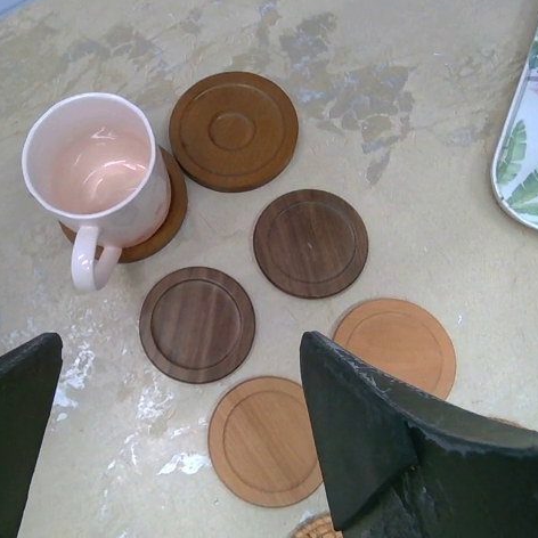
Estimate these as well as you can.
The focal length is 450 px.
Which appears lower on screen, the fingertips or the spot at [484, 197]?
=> The fingertips
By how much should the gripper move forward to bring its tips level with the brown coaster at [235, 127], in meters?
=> 0.261 meters
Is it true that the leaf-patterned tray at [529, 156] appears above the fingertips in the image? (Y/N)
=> Y
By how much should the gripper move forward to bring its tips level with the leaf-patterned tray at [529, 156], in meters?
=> 0.223 meters
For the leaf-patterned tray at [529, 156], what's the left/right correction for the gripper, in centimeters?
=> Right by 27.4 centimeters
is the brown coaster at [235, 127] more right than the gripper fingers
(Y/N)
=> Y
